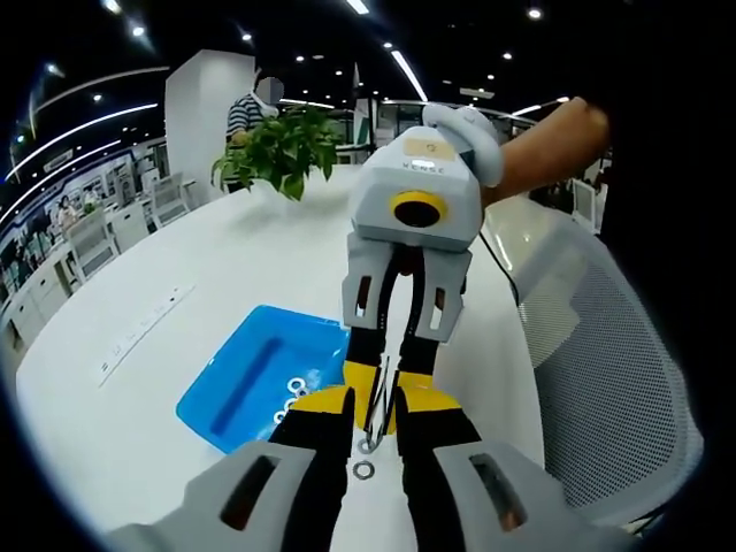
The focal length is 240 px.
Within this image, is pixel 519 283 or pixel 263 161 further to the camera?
pixel 263 161

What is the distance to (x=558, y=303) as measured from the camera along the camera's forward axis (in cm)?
30.0

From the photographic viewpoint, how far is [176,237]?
0.610 meters

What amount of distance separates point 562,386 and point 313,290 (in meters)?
0.394

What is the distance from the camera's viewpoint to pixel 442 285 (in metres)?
0.152

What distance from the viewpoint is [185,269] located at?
0.437m

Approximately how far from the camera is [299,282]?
0.403 m

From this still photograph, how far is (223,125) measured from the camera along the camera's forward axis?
7.178 feet

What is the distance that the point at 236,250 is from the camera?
512 millimetres

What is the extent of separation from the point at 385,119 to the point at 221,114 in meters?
4.232

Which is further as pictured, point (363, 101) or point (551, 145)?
point (363, 101)

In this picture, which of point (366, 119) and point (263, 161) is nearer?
point (263, 161)

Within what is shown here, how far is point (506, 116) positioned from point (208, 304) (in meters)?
6.585

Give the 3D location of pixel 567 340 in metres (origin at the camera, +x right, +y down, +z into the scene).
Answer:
(0.271, 0.088, 0.252)

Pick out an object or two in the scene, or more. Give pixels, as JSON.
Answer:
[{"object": "tweezers", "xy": [380, 381]}]

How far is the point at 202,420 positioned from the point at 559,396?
0.399 metres

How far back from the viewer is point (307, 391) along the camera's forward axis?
225 millimetres

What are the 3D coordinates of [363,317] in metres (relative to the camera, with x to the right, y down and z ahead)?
(-0.006, 0.025, 0.151)
